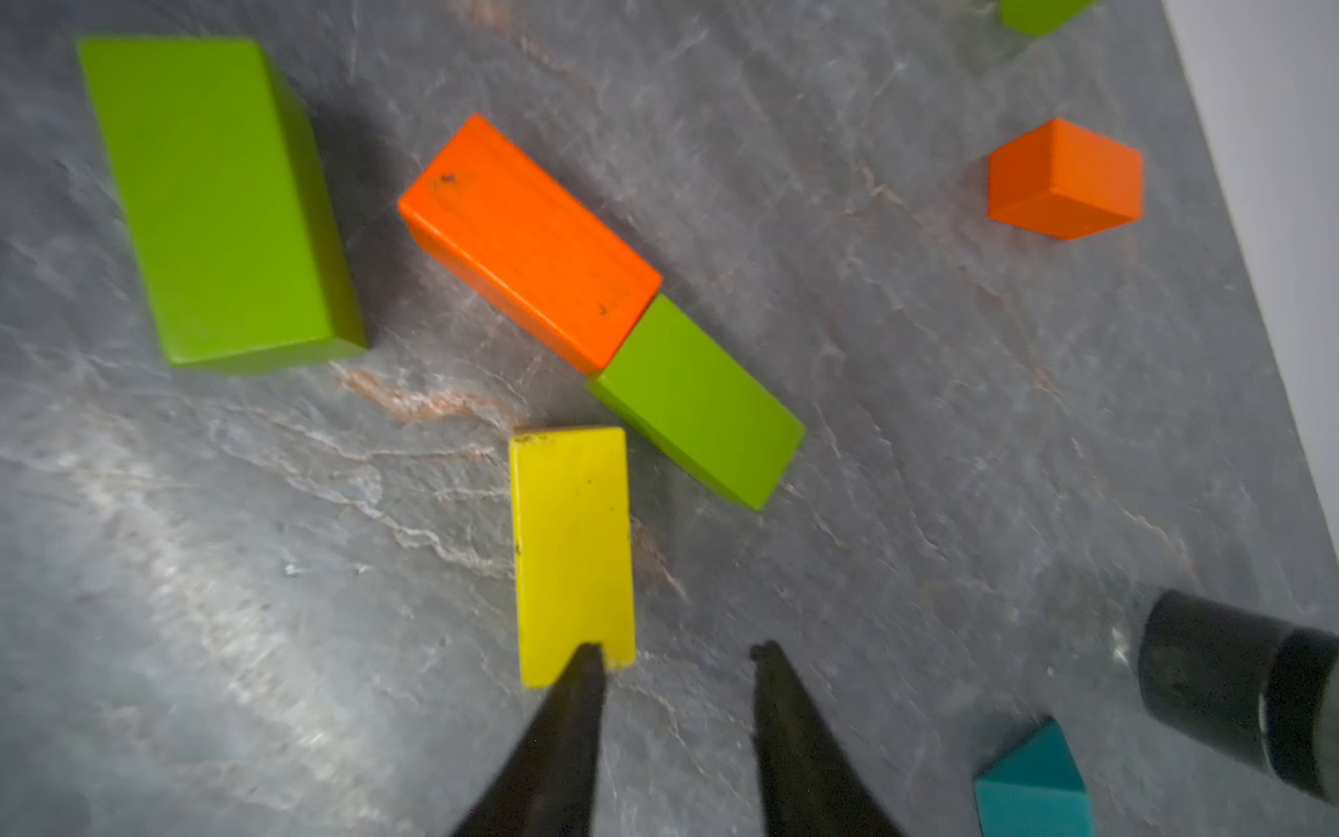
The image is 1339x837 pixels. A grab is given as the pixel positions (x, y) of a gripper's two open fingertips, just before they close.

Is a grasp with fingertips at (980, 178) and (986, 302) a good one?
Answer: No

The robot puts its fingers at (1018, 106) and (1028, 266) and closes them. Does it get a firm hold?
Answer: Yes

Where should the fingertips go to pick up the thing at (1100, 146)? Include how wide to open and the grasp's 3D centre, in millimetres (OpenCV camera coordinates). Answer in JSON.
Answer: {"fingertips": [[1022, 261], [1038, 121]], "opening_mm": 65, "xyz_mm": [168, -95, 218]}

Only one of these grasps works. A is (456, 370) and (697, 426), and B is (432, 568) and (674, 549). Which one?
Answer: B

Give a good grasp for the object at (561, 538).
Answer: [[470, 549], [644, 524]]

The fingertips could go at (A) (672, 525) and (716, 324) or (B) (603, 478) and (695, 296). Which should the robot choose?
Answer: A

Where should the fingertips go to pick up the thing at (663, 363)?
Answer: [[485, 377], [635, 228]]

